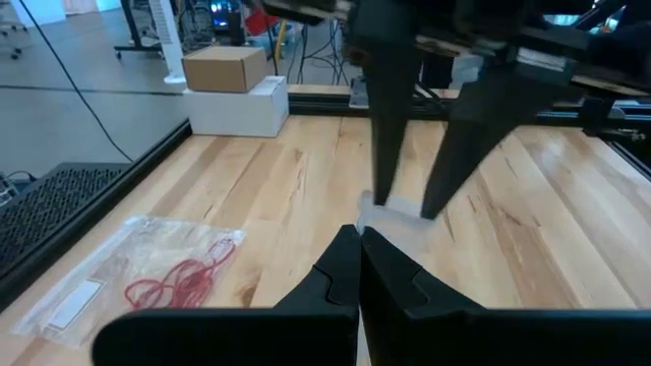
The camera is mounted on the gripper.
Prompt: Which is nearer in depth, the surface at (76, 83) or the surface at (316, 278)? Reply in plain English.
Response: Closer: the surface at (316, 278)

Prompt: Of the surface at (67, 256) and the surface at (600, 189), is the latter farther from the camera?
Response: Yep.

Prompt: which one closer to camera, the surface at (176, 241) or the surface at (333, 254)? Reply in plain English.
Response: Should be the surface at (333, 254).

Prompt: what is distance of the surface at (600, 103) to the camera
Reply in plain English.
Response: The camera is 57.0 centimetres from the surface at (600, 103).

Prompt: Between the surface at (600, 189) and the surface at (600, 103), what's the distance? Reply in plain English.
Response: The distance is about 22.1 centimetres.

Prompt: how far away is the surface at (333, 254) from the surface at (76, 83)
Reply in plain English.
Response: That's roughly 408.8 centimetres.

